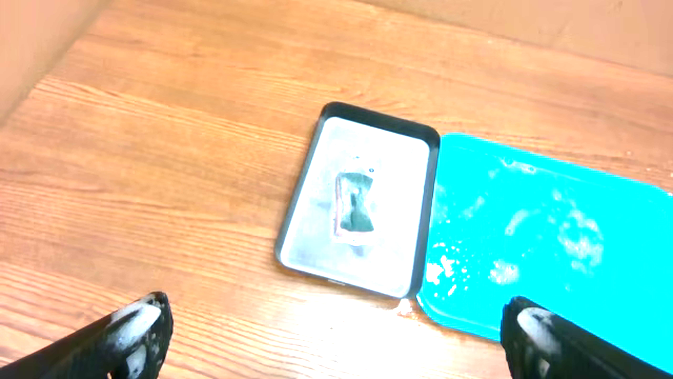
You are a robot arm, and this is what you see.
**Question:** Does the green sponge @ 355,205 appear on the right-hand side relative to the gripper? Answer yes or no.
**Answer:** Yes.

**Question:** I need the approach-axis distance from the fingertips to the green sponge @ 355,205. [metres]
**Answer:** ~0.340 metres.

